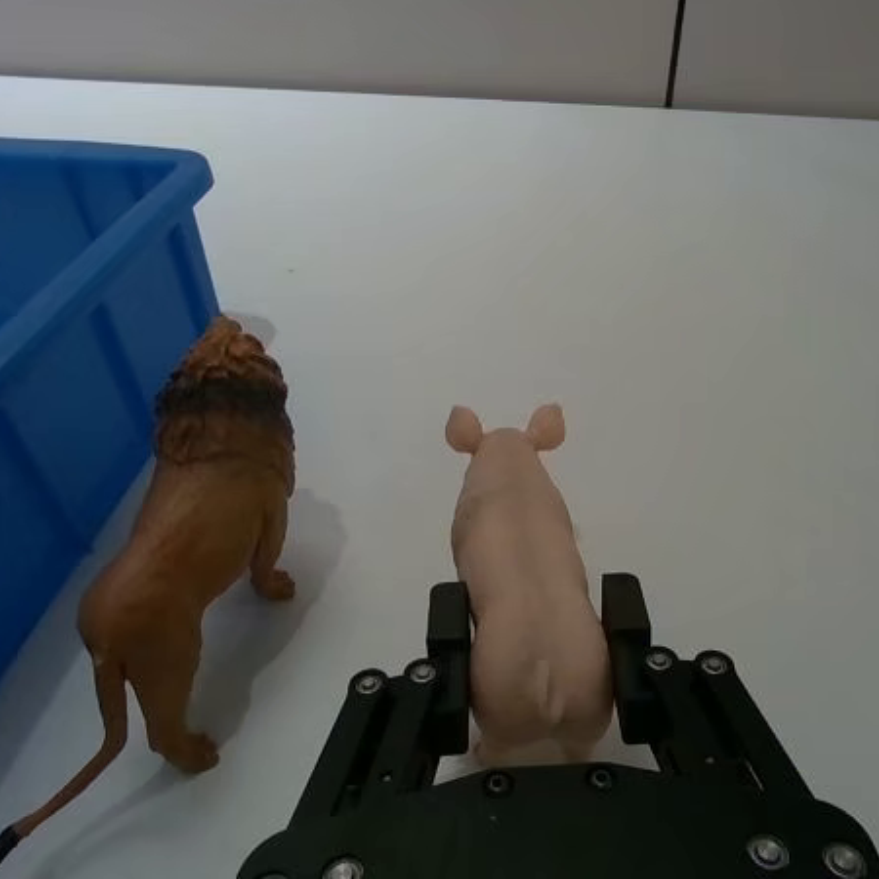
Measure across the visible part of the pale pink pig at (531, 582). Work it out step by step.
True size ≈ 2.5 cm
Endpoints: (470, 589), (586, 576)
Apparent size = √((586 − 470)² + (589 − 576)²) = 117 px
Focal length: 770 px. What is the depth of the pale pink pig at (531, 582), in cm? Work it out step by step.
Depth = focal length × true size / apparent size = 770 × 2.5 / 117 = 16.5 cm
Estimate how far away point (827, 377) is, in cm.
29.1
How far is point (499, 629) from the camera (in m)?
0.157
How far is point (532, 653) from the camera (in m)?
0.153
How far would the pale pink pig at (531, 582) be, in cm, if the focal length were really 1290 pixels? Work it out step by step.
Depth = focal length × true size / apparent size = 1290 × 2.5 / 117 = 27.6 cm
